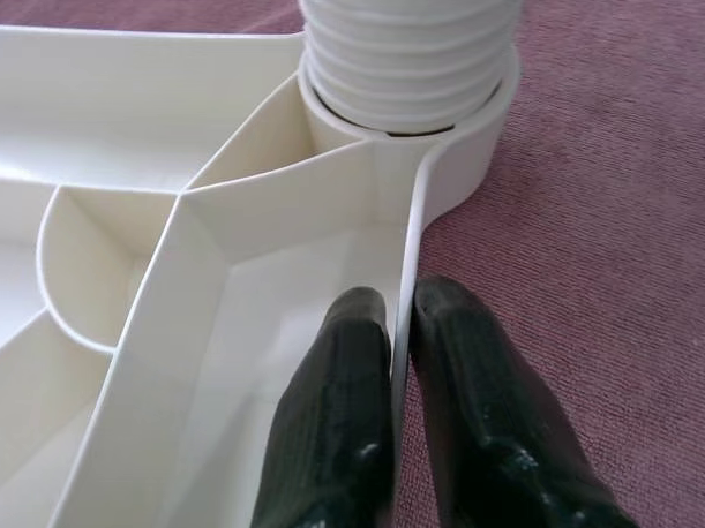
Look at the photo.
Measured from the camera, the point at column 187, row 361 is 134 mm away.
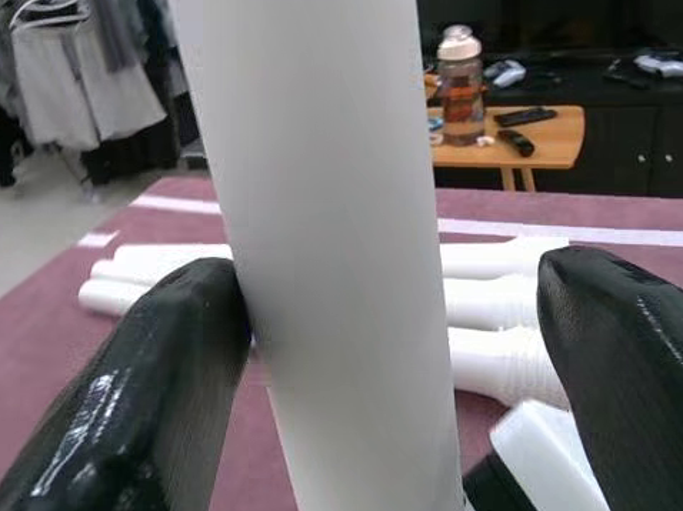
Measured from the camera, the point at column 360, row 329 is 88 mm away.
